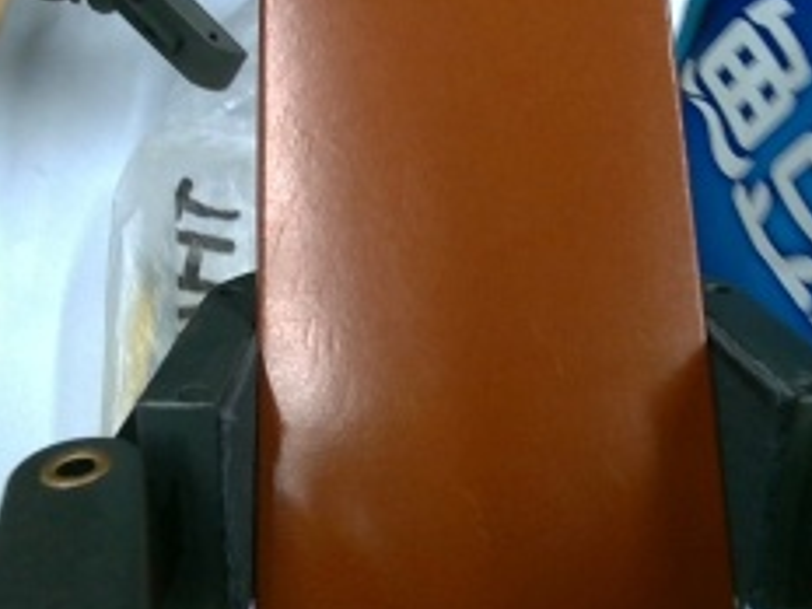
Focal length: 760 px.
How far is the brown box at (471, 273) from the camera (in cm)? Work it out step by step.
Real span ≈ 4.8 cm
Opposite edges: (260, 273), (698, 273)
Span in pixels = 698 − 260 = 438 px
Distance = focal length × real span / span in pixels = 760 × 4.8 / 438 = 8.3 cm
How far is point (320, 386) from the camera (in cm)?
8.0
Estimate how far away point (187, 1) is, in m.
0.24
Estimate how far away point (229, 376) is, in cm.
7.3
